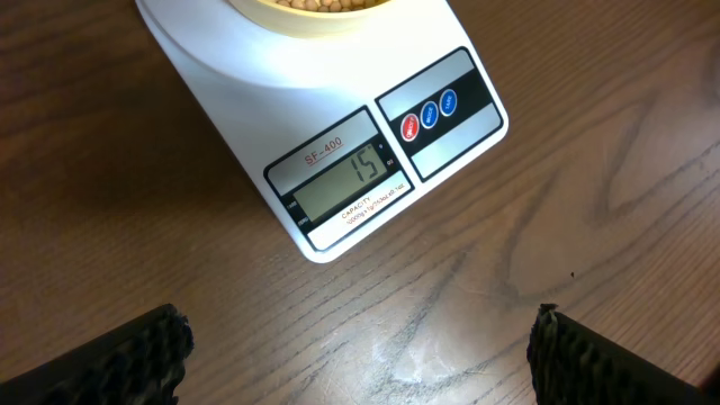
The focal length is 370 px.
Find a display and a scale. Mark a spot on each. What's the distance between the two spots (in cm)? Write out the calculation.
Display: at (358, 169), depth ≈ 20.3 cm
Scale: at (353, 114), depth ≈ 20.1 cm
Offset in the image plane ≈ 3.0 cm
Depth offset = 20.3 - 20.1 = 0.2 cm
Straight-line distance = √(offset in the image plane² + depth offset²) = √(3.0² + 0.2²) = 3.0 cm
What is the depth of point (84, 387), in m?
0.064
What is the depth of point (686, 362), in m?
0.273
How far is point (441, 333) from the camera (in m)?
0.230
